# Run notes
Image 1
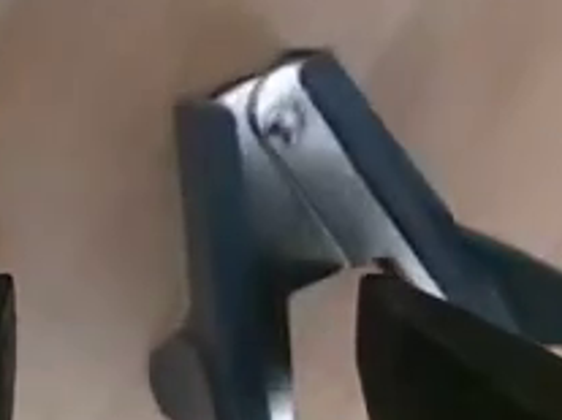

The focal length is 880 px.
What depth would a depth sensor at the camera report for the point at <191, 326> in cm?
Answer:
about 12.3 cm
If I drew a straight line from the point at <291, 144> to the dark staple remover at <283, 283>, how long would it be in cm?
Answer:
about 1.9 cm
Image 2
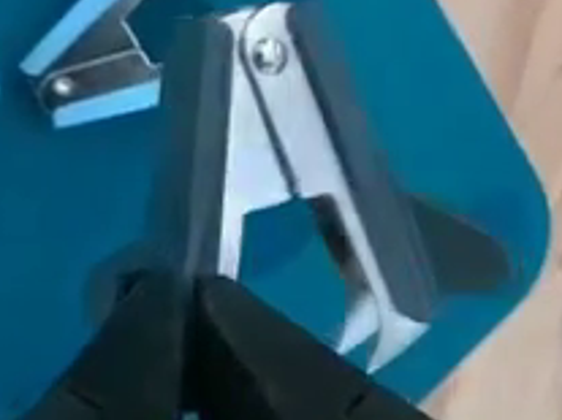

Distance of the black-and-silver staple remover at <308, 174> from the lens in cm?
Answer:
about 12.1 cm
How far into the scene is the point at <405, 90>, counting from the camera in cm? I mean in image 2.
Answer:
about 20.2 cm
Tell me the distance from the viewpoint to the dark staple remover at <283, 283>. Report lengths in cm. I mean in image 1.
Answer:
about 11.6 cm
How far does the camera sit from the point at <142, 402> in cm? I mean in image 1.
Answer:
about 13.1 cm
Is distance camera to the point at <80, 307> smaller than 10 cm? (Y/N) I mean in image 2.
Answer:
N
